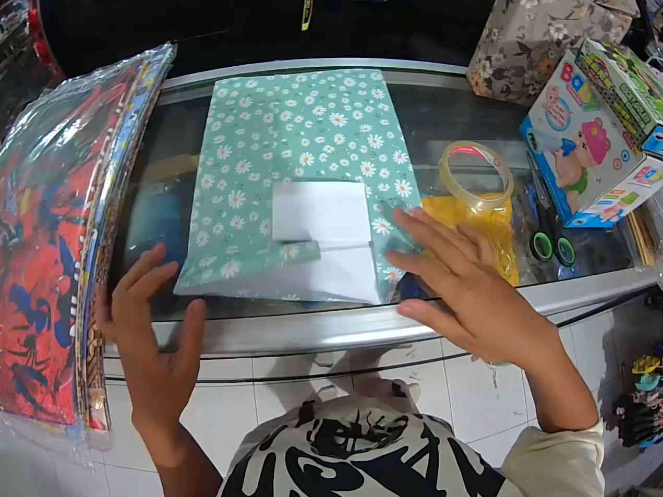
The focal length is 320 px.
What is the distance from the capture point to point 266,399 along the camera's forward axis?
45.74 inches

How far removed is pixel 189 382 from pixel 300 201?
0.18 m

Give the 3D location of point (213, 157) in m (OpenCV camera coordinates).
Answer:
(-0.126, -0.099, 0.320)

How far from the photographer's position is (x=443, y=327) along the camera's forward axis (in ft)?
0.74

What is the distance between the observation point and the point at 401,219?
0.850ft

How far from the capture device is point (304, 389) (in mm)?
1189

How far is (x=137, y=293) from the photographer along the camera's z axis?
187mm

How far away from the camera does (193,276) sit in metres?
0.23

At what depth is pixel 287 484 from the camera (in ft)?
0.65

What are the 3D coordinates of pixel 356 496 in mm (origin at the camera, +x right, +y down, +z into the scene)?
(19, 181, 183)

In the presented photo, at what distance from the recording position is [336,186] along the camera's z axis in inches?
11.77

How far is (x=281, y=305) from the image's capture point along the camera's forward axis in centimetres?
36.7

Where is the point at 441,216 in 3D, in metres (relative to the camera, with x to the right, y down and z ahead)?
(0.177, -0.052, 0.497)
